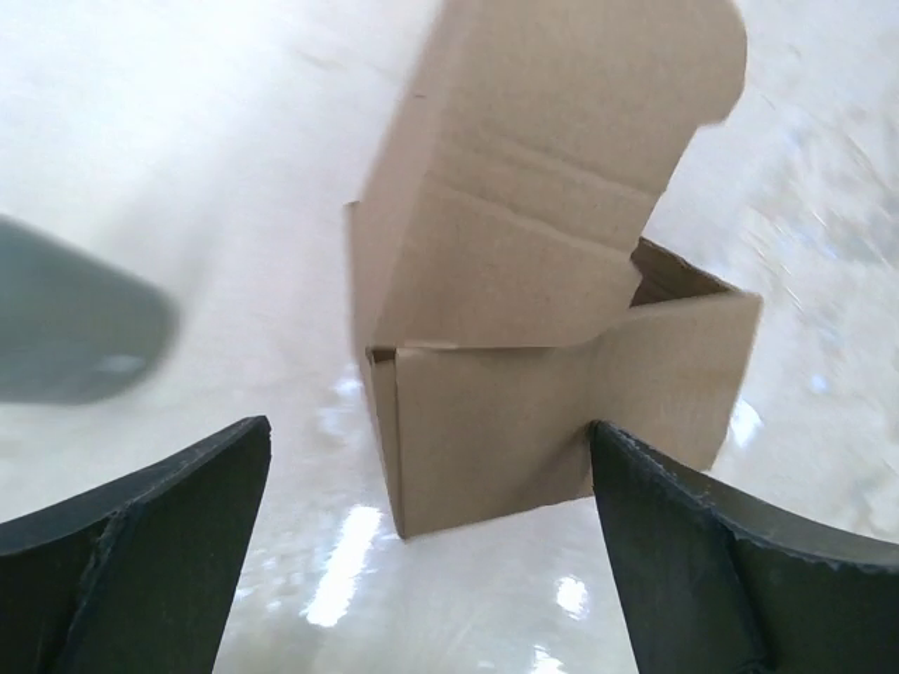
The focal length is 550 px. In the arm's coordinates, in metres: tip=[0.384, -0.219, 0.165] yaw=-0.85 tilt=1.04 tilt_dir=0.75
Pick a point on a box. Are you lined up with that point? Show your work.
Box: at (520, 316)
Where the gripper would land if it went straight down: (428, 431)
Error right in the picture: about 0.023 m
Error up in the picture: about 0.025 m
Picture right, in the arm's axes = (cos(yaw), sin(yaw)) = (cos(-0.85), sin(-0.85)) = (0.660, -0.751)
Picture up, in the arm's axes = (-sin(yaw), cos(yaw)) = (0.751, 0.660)
Move = error right * picture right + error up * picture up = 0.023 * (0.660, -0.751) + 0.025 * (0.751, 0.660) = (0.034, -0.001) m
New position = tip + move = (0.384, -0.219) + (0.034, -0.001) = (0.418, -0.220) m
Length of the move = sqrt(0.034^2 + (-0.001)^2) = 0.034 m
Lined up (within 0.02 m)? 0.034 >= 0.02, so no
